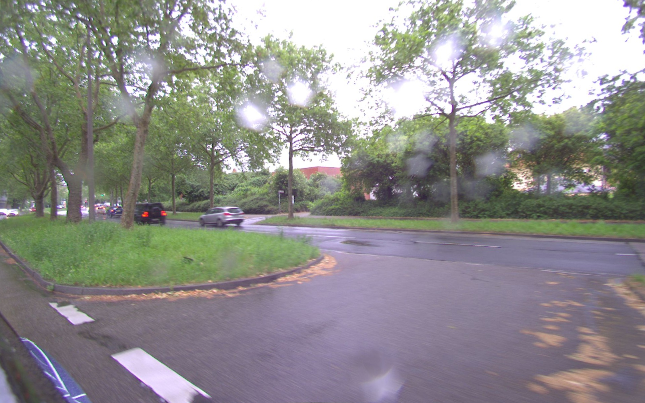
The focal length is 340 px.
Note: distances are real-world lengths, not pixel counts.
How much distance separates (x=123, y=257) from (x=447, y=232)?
1396cm

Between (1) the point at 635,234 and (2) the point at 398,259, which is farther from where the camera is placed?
(1) the point at 635,234

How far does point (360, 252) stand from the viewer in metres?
11.5

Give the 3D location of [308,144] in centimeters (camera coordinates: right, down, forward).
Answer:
(-66, -409, 2536)

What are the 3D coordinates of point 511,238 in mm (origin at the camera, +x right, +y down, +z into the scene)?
(8073, 1552, 13921)

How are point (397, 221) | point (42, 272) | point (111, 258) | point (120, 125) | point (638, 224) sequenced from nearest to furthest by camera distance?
point (42, 272) < point (111, 258) < point (638, 224) < point (397, 221) < point (120, 125)

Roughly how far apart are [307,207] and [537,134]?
2611cm

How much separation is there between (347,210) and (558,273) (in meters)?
23.1

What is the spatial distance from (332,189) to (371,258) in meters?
35.6

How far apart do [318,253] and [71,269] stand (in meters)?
5.63

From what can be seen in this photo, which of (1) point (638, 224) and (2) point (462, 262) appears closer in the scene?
(2) point (462, 262)

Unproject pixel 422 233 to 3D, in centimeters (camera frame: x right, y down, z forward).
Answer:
(540, 165, 1721)

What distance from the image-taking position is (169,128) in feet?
104

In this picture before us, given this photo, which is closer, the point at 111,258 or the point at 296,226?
the point at 111,258

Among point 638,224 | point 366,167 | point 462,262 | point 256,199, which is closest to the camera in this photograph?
point 462,262

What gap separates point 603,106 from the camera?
13.2 metres

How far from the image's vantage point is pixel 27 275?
7.68m

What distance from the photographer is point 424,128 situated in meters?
21.8

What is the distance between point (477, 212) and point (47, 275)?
2203cm

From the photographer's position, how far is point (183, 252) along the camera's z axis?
788 centimetres

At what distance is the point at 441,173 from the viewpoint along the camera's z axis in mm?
23149

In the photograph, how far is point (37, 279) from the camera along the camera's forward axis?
6.83m

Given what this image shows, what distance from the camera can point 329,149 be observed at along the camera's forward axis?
90.1 feet
